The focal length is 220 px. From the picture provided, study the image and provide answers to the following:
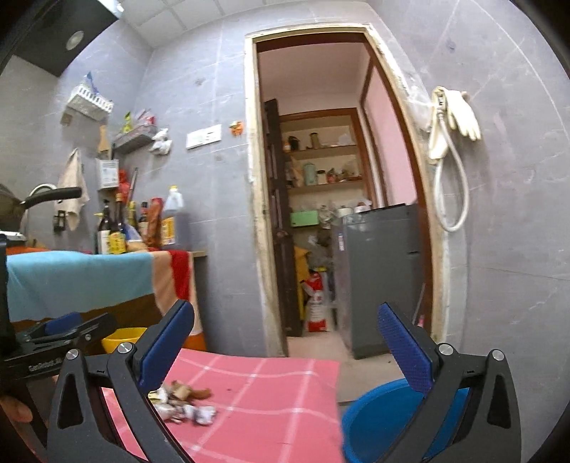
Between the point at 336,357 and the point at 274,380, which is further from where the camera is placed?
the point at 336,357

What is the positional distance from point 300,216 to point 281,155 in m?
0.554

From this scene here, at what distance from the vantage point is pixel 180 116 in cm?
88.2

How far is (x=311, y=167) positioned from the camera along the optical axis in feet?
6.838

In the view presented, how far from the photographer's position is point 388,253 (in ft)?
3.576

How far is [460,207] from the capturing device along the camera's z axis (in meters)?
0.666

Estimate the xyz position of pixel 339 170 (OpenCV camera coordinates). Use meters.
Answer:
(0.566, -0.672, 2.083)

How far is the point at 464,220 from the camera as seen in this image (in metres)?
0.596

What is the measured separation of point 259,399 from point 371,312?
0.981m

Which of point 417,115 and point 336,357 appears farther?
point 336,357

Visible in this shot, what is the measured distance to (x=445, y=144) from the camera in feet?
1.861

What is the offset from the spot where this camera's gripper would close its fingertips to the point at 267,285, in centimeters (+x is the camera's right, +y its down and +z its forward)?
(-6.0, 14.5, 68.2)

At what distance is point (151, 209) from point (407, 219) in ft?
4.123

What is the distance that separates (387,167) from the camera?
1.608 metres

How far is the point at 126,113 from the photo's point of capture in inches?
34.81

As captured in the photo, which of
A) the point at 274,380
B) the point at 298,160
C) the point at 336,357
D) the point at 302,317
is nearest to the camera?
the point at 274,380

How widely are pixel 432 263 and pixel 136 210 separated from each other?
1.346 m

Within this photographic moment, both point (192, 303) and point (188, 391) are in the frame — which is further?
point (192, 303)

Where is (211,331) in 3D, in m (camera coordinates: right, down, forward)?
(-0.299, 0.393, 0.827)

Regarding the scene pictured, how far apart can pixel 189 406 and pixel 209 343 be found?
680 millimetres

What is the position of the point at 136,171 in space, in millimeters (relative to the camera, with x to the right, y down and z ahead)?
(-757, -344, 914)

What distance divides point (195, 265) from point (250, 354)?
1.415ft

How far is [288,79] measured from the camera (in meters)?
1.739

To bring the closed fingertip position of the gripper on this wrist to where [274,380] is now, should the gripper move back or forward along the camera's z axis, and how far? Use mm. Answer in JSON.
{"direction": "forward", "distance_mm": 197}

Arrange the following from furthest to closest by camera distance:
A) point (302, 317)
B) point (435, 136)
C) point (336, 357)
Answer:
point (302, 317), point (336, 357), point (435, 136)

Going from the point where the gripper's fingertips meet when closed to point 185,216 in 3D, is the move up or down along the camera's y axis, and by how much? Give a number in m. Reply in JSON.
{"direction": "up", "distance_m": 0.110}

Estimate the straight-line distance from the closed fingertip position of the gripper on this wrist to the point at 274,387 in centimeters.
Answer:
27.4
